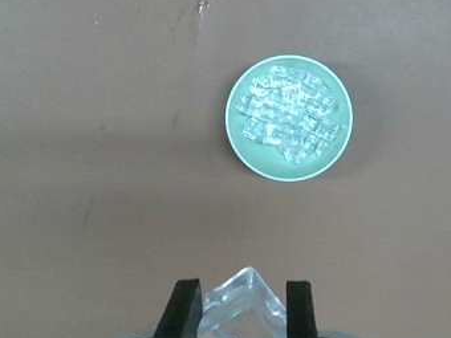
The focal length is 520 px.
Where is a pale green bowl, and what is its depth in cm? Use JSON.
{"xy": [263, 159], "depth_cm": 57.6}
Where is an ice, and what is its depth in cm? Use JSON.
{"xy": [242, 325], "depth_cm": 17.3}
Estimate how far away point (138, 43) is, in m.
0.59
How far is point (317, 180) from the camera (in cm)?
60.4
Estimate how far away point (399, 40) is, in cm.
58.3
